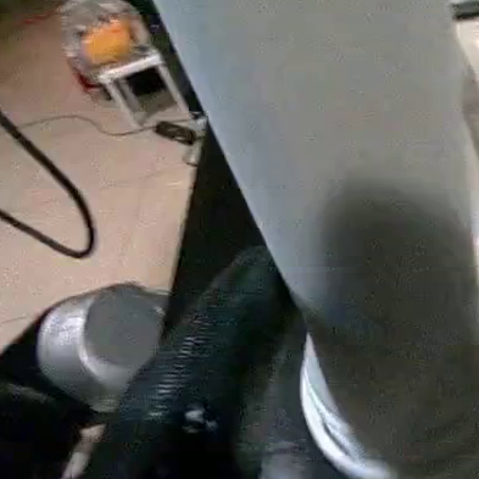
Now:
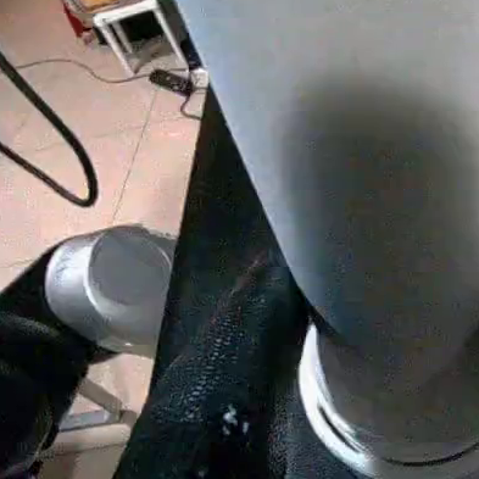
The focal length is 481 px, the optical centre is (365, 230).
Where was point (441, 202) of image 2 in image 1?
moved
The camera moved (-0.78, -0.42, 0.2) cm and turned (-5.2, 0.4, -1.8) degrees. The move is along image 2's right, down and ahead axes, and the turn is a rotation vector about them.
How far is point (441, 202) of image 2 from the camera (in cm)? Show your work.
Match in image 1: it moved, so can't triangulate
Estimated depth ~ 7.2 cm
